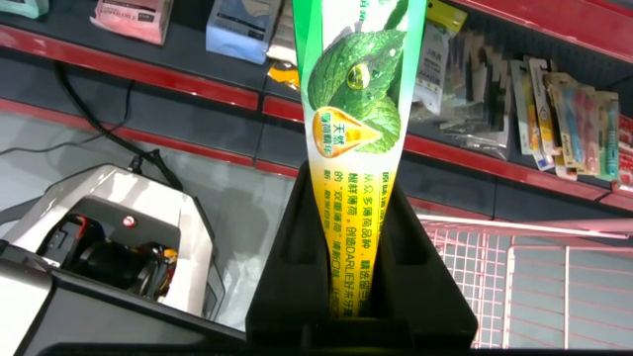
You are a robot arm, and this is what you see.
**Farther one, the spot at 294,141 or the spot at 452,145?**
spot at 294,141

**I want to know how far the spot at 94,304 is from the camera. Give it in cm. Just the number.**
23.0

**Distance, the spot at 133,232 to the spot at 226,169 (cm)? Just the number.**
35.9

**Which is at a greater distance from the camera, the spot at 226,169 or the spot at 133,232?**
spot at 226,169

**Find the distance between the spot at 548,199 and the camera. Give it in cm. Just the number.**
120.7

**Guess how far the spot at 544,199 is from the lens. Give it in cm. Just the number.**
120.5

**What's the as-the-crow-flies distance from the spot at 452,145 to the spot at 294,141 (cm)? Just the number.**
52.3

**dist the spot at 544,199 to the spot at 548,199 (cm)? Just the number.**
1.7

